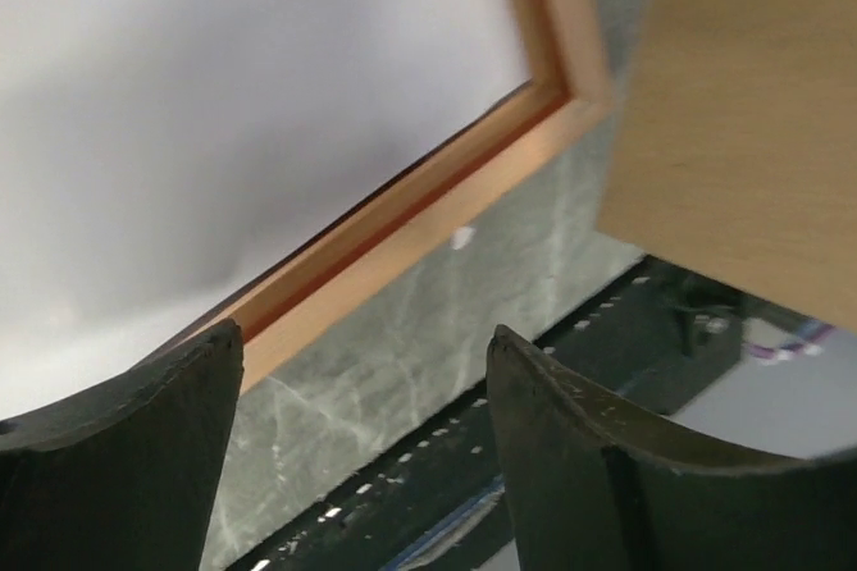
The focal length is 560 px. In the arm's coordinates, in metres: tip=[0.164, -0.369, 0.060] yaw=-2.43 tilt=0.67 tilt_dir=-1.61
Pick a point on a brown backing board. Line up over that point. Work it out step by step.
Brown backing board: pixel (770, 179)
Where the gripper would land: (320, 287)
Offset right in the image ~ 0.088 m
Offset up in the image ~ 0.043 m
Image right, in the arm's axes = (cos(yaw), sin(yaw)) = (cos(-2.43), sin(-2.43)) = (-0.757, -0.653)
Image up, in the arm's axes = (-sin(yaw), cos(yaw)) = (0.653, -0.757)
Move = offset right * image right + offset up * image up = 0.088 * (-0.757, -0.653) + 0.043 * (0.653, -0.757) = (-0.039, -0.090) m
Goal = tip + move = (0.164, -0.369) + (-0.039, -0.090) = (0.125, -0.459) m
Length of the move = sqrt((-0.039)**2 + (-0.090)**2) = 0.098 m
Lined up to begin with (within 0.02 m)? 0.098 >= 0.02, so no
